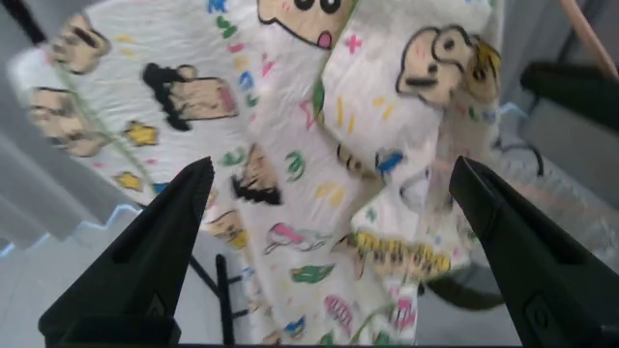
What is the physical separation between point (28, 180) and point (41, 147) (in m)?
0.184

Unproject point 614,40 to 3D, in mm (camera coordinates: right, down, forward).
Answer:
(1248, -563, 1266)

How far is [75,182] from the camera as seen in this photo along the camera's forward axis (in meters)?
1.361

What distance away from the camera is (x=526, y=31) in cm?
153.1

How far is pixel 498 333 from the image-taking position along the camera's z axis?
109.1 centimetres

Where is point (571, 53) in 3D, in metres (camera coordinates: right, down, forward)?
(1.204, -0.570, 1.413)

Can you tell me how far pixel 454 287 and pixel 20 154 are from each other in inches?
65.79

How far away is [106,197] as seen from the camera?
1.495m

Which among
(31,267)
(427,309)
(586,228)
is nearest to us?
(586,228)

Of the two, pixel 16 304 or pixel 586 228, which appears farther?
pixel 16 304

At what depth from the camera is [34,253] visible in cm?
147.4

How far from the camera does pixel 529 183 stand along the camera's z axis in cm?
101.9

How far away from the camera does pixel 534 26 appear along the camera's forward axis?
1523 millimetres

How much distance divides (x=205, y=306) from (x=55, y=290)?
0.686m

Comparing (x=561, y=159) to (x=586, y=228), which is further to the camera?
(x=561, y=159)

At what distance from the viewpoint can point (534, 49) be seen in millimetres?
1634

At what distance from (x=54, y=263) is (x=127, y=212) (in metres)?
0.363

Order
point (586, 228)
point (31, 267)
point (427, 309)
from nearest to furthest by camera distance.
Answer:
1. point (586, 228)
2. point (427, 309)
3. point (31, 267)

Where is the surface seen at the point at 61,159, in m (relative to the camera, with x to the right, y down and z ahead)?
(-1.003, -0.076, 1.274)

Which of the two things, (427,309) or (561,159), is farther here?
(561,159)

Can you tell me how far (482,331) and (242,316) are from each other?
0.867m

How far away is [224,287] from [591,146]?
172.8 centimetres

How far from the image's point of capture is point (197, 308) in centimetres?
124.6
